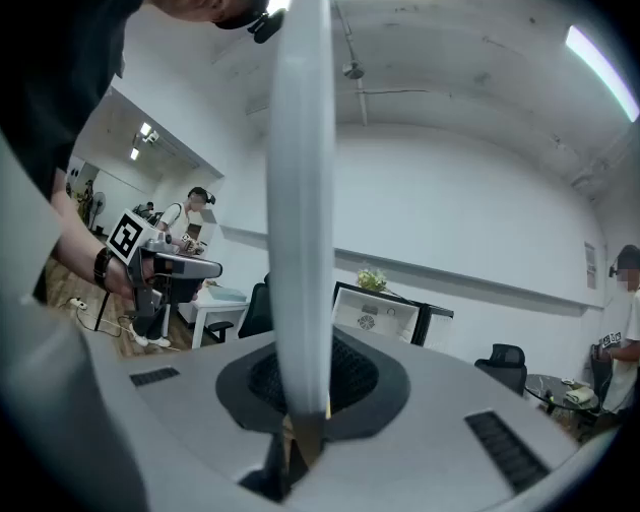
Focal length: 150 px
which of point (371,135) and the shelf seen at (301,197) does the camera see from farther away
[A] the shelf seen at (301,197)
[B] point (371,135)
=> [B]
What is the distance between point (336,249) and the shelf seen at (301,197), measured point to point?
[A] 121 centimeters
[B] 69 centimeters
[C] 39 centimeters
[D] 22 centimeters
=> [A]
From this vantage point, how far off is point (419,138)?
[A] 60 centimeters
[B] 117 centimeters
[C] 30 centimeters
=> [B]
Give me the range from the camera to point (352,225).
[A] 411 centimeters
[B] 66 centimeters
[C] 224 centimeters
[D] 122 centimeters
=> [D]
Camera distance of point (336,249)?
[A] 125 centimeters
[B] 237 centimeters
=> [A]
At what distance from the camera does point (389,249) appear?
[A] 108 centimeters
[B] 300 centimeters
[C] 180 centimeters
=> [A]
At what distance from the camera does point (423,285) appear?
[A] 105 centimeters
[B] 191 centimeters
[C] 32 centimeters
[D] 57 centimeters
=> [A]
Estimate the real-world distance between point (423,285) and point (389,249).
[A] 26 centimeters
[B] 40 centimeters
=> [B]
